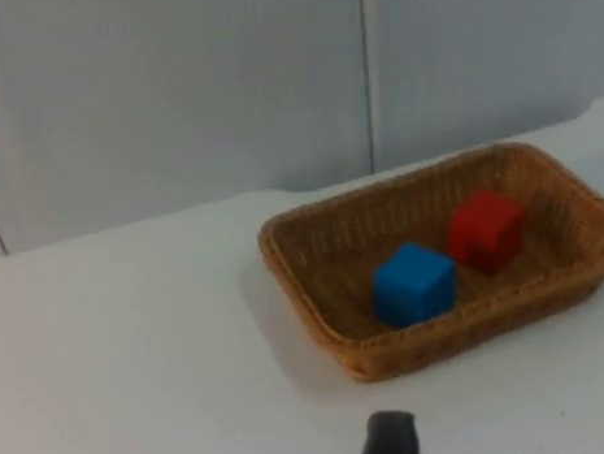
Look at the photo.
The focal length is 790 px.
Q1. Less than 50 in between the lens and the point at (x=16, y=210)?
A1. yes

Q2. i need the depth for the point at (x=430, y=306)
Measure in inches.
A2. approximately 24.9 in

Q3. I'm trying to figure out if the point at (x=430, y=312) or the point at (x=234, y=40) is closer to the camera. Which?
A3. the point at (x=430, y=312)

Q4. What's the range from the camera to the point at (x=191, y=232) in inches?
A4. approximately 32.2 in

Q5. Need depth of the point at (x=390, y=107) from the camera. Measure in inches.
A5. approximately 33.9 in

